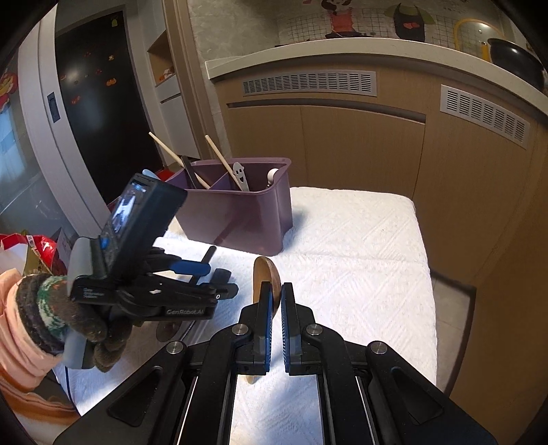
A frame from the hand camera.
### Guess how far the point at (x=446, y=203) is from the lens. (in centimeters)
50.2 centimeters

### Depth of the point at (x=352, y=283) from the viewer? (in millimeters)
240 millimeters

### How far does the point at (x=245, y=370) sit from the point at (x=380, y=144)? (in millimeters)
689 millimeters

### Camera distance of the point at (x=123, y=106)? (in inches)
58.7 inches

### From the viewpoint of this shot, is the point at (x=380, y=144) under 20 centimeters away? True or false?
False

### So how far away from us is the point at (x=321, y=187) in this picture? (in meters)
0.857 meters

